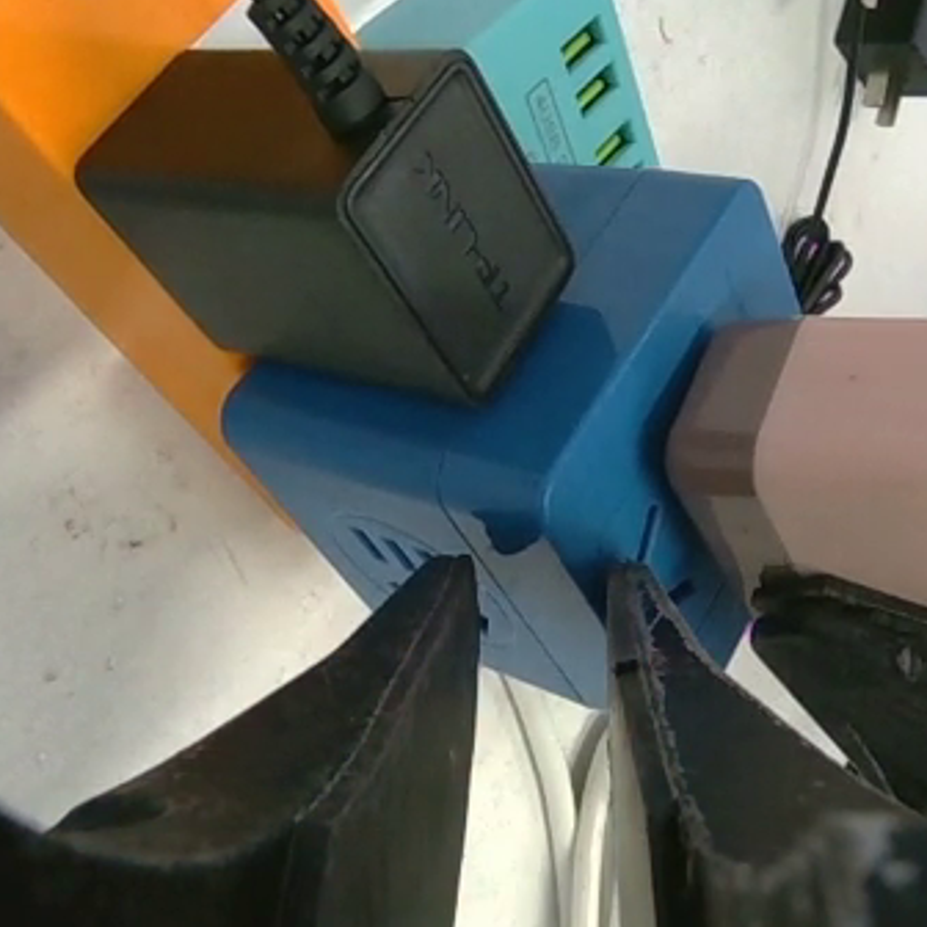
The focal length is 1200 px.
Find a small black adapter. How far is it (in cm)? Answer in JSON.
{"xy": [365, 263], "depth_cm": 12.5}
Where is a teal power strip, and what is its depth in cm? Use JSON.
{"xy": [520, 15], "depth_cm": 20.5}
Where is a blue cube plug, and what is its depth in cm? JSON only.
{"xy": [520, 484], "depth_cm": 13.4}
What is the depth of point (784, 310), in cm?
16.7
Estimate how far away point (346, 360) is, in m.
0.146
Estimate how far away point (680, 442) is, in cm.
14.3
